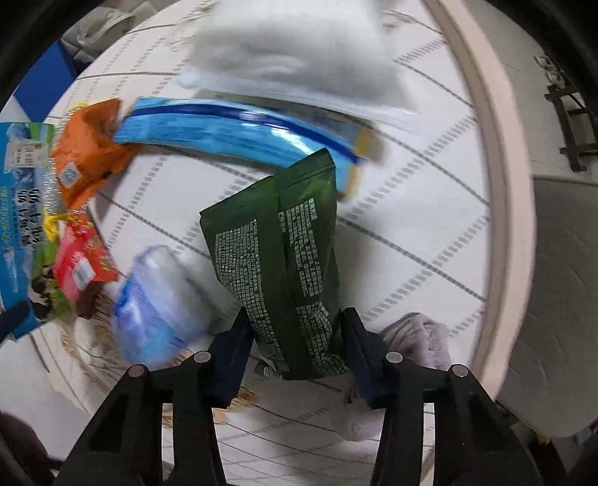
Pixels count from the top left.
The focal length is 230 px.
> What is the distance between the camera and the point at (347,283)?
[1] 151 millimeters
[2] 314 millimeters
1
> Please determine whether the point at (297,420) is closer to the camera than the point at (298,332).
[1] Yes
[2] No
2
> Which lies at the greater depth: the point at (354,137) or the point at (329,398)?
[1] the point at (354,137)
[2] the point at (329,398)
2
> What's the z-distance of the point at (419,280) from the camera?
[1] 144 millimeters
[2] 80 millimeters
1
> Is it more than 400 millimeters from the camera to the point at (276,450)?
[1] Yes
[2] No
2
